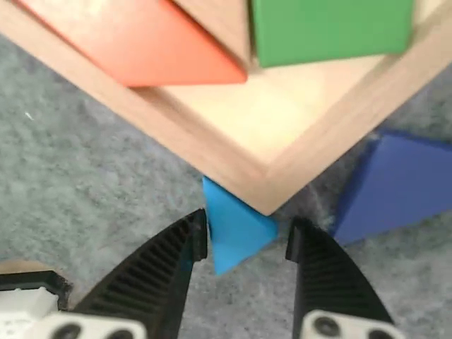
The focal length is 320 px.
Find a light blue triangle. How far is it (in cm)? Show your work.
Location: (236, 228)
Edges: (209, 226), (269, 217)
Span in the image = √((269 - 209)² + (226 - 217)²) = 61 px
Real span ≈ 2.4 cm
Distance = focal length · real span / span in the image = 320 · 2.4 / 61 = 12.6 cm
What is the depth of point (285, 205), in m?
0.122
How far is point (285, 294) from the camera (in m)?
0.147
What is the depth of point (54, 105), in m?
0.110
